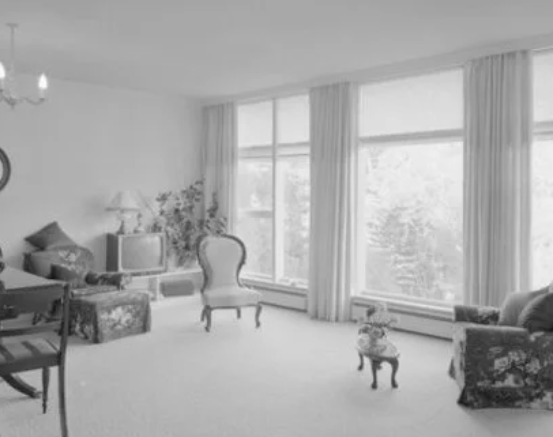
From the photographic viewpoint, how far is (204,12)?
411 cm

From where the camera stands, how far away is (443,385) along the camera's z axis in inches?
150

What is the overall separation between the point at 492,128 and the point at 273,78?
2786 millimetres

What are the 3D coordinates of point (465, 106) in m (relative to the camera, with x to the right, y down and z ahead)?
(1.81, -1.07, 4.86)

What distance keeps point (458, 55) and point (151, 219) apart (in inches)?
185

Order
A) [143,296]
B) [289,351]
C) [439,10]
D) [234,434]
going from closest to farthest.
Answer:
[234,434] < [439,10] < [289,351] < [143,296]

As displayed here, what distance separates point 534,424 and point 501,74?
2994mm

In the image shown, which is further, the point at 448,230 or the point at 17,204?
the point at 17,204

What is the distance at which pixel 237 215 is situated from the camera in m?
7.72

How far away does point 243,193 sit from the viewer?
7.68m

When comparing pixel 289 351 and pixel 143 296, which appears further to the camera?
pixel 143 296

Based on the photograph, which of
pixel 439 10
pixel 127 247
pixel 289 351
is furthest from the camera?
pixel 127 247

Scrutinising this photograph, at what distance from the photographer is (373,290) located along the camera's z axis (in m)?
5.97

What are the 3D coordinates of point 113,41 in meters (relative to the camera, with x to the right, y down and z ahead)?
(-1.43, -1.60, 5.05)

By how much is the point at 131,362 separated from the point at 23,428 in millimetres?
1275

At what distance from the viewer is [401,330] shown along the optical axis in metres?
5.52

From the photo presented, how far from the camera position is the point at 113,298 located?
5493mm

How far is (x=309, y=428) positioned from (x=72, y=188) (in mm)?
4951

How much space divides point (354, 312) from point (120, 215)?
3.38 meters

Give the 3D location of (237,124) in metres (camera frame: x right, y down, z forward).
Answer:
(-0.51, -1.33, 7.67)

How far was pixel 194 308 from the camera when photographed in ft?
22.6

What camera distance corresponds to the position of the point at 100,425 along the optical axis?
340 centimetres
